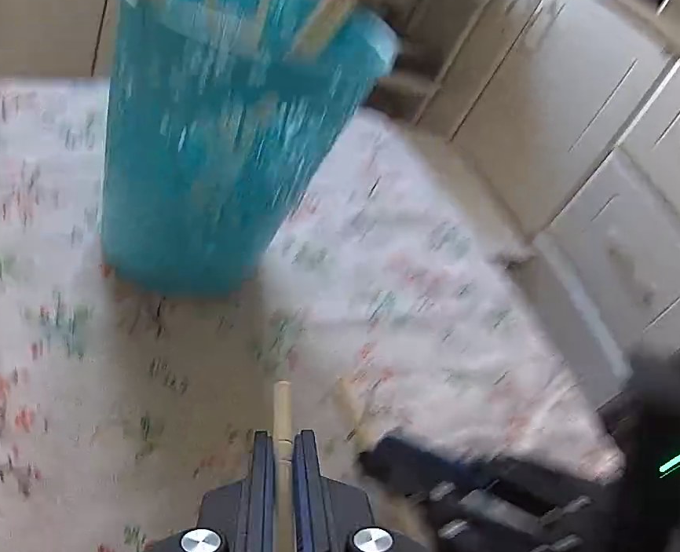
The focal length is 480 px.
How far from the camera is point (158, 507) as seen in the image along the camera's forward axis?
179mm

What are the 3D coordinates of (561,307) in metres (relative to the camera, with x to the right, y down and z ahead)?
(0.415, 0.049, 0.833)

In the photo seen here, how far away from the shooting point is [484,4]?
0.93 metres

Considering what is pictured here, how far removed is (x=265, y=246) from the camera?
267 millimetres

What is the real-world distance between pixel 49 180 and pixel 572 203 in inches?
32.87

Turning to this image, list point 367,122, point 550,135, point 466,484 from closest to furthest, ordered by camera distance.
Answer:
point 466,484 → point 367,122 → point 550,135

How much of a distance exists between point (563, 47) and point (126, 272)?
0.90 m

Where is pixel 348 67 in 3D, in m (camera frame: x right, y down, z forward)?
(0.005, -0.080, 0.172)

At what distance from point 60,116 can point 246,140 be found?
23.0cm

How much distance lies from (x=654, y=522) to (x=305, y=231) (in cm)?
28.5

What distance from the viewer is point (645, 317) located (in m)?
0.70

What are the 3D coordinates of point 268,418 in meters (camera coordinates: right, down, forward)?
(-0.035, 0.072, 0.236)

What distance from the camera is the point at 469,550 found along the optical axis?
0.527 ft

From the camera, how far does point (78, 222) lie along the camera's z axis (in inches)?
10.25

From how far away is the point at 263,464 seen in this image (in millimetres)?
104

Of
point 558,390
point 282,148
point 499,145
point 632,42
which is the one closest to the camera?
point 282,148

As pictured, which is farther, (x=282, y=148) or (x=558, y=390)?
(x=558, y=390)

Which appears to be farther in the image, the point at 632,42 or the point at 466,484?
the point at 632,42

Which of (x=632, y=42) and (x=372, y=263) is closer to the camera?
(x=372, y=263)

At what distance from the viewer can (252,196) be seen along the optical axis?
0.694ft

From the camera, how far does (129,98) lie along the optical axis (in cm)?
18.1

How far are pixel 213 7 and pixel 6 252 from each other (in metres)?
0.18

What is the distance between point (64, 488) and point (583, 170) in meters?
0.90
